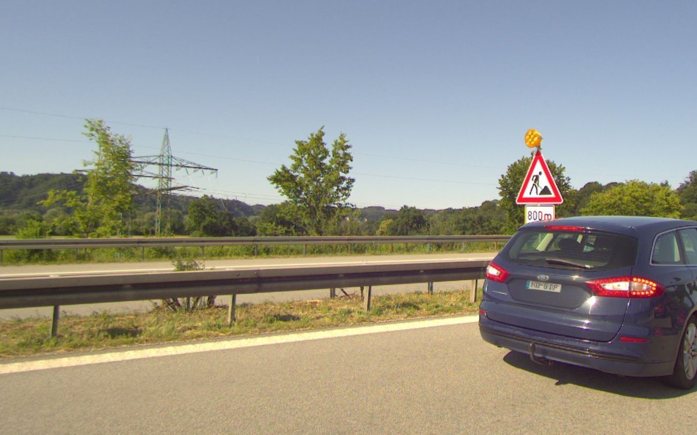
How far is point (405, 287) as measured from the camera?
10207 mm

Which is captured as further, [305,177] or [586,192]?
[586,192]

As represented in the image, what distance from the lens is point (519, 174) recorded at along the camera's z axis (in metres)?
10.1

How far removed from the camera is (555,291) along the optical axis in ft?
14.7

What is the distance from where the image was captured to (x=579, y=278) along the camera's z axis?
4243 millimetres

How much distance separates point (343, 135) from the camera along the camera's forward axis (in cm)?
2829

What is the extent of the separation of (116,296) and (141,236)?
13335 mm

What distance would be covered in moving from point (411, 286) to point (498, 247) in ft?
18.6

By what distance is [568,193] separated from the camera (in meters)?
40.1

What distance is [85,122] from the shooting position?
22108 millimetres

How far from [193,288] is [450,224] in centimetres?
2379

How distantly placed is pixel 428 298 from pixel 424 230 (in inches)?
771

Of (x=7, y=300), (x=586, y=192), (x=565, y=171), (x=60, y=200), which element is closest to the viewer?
(x=7, y=300)

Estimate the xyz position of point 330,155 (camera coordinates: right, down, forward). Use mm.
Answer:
(-932, -3191, 27927)

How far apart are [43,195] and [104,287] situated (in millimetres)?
17443

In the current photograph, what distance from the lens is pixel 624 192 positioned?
43525 millimetres

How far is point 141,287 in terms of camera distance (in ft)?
19.8

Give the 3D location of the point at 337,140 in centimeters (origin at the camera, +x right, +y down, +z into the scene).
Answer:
(-59, -400, 2825)

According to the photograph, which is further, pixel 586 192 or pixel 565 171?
pixel 586 192

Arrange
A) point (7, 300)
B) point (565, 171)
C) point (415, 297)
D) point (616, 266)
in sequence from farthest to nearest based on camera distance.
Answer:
1. point (565, 171)
2. point (415, 297)
3. point (7, 300)
4. point (616, 266)

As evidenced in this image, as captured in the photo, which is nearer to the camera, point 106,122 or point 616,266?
point 616,266

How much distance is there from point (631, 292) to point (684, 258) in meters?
1.03

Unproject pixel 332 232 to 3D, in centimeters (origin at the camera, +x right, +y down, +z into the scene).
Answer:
(-62, 58, 2164)
